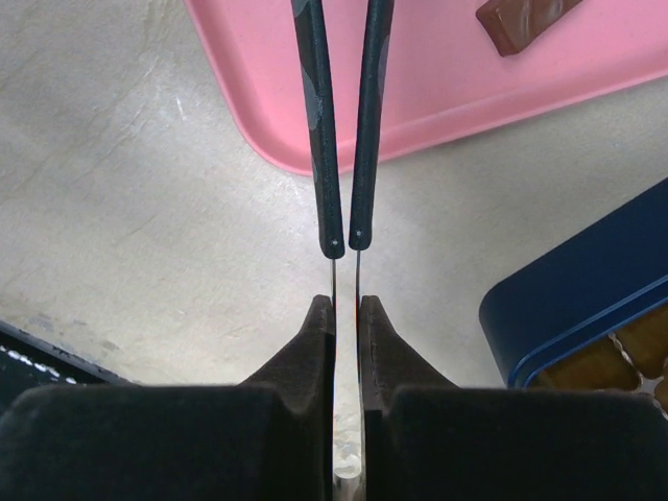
Can you see whether point (579, 157) or point (315, 72) is farther from the camera?

point (579, 157)

Camera-to-point (189, 391) range? (Unit: cm) Just the number.

3.5

10 cm: is point (234, 164) farther than that from the camera? (yes/no)

yes

Quick one: depth of point (397, 340)? (Unit: cm) Just the number.

10.2

Estimate how far from the lens point (278, 367) is. (Unit: cm) Just the number.

8.7

what is distance of point (623, 22) to the camera
(Unit: cm) Just the number.

16.7

Estimate, in the real 3D scene, the distance from point (278, 367) to point (315, 72). (Unit: cm) Just the number.

7.2

